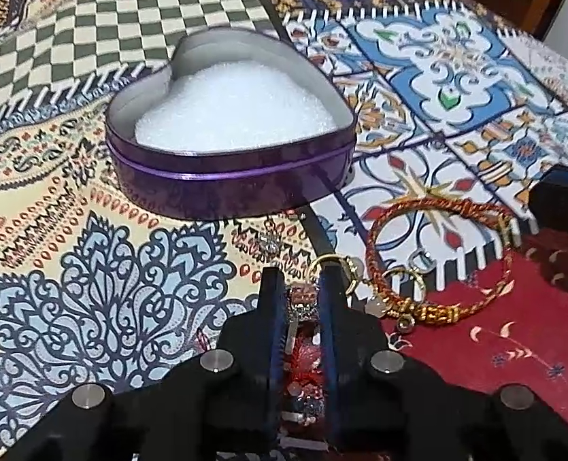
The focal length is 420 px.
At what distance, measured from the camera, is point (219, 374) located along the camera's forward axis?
78 millimetres

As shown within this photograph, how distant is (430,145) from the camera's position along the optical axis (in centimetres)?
19.7

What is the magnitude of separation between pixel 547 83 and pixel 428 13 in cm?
10.9

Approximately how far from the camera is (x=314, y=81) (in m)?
0.180

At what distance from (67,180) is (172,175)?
71mm

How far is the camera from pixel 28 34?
22.0 centimetres

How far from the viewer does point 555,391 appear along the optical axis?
0.112 m

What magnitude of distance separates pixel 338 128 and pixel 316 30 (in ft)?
0.455

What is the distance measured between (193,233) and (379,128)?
0.360ft

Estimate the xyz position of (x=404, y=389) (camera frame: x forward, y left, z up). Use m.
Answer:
(0.075, -0.023, -0.031)

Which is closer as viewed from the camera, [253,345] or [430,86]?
[253,345]

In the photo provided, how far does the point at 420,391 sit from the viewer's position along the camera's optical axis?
73 mm

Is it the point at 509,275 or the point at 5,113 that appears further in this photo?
the point at 5,113

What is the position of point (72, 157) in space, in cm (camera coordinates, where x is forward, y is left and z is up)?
(18.1, 10.3, 3.2)

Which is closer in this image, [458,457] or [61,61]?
[458,457]

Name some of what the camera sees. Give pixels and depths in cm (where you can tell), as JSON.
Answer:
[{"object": "gold hoop", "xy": [335, 271]}, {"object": "purple heart-shaped tin", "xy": [229, 151], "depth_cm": 14.2}, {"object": "small silver ring", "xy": [419, 258]}, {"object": "bedspread", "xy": [65, 315], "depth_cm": 14.8}]

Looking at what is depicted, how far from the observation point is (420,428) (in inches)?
2.54

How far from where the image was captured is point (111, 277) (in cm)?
15.3
